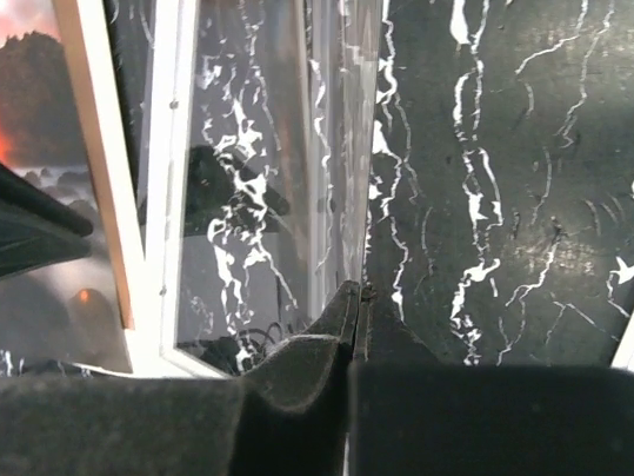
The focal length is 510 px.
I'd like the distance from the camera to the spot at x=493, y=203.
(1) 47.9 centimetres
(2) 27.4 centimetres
(2)
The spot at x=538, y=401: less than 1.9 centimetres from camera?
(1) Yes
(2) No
(2)
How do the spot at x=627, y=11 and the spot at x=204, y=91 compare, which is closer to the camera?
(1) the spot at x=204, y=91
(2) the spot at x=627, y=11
(2)
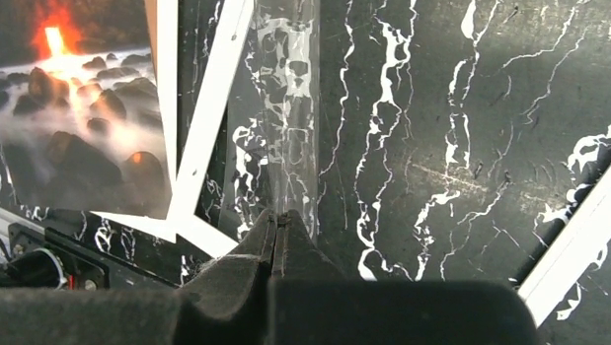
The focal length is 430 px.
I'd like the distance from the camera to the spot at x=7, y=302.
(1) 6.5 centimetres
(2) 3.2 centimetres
(2)
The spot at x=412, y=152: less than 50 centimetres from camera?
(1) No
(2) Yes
(2)
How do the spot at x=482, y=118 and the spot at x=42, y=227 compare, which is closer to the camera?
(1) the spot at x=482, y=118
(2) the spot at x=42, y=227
(1)
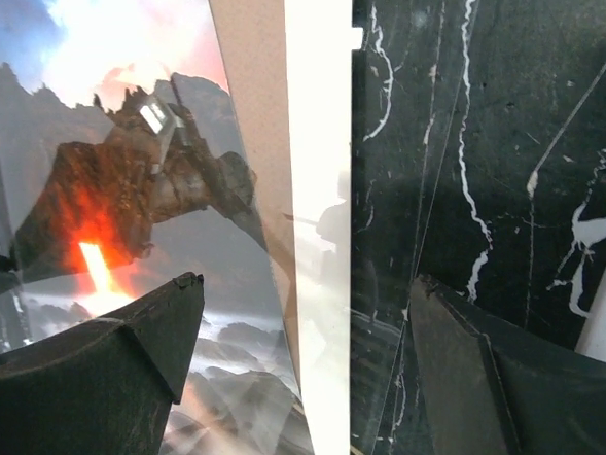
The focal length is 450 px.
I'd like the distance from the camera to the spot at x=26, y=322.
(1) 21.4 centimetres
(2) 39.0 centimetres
(2)
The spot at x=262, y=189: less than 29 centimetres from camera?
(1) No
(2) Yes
(2)
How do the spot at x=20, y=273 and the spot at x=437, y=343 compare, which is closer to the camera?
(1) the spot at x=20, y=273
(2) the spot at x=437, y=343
(2)
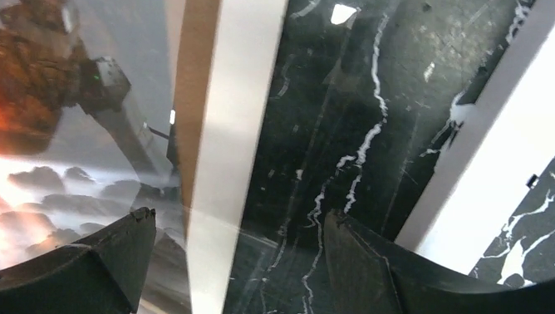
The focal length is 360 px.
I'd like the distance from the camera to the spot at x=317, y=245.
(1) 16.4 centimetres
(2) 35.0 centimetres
(1)
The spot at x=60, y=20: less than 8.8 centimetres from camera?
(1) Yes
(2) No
(2)
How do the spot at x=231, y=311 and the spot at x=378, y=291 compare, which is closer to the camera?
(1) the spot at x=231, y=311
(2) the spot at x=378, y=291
(2)
